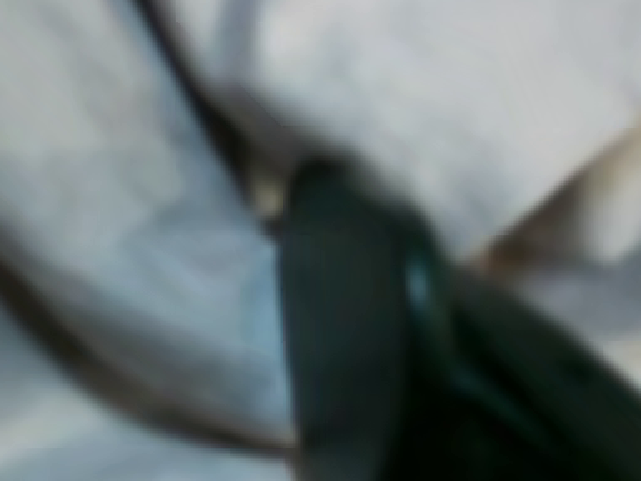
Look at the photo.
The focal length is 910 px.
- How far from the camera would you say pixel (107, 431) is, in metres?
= 0.125
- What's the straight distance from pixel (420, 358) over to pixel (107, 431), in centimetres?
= 5.7
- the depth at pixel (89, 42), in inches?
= 4.5
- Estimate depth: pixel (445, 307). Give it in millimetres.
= 88
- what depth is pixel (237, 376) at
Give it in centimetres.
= 11.2
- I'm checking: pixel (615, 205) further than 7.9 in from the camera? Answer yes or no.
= No.
